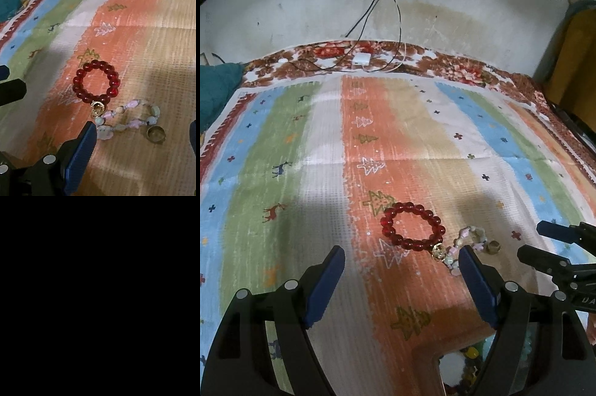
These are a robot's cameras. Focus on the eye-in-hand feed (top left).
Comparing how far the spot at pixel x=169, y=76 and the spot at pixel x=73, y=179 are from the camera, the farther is the spot at pixel x=169, y=76.
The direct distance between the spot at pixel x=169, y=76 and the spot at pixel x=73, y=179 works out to 17 cm.
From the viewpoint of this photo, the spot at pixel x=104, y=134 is 20 cm away.
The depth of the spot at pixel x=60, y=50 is 31 cm.
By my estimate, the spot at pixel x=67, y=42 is 32 cm from the camera.
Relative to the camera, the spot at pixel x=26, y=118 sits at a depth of 26 cm.
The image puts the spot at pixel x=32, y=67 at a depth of 32 cm.
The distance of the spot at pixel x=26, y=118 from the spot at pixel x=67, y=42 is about 16 cm.
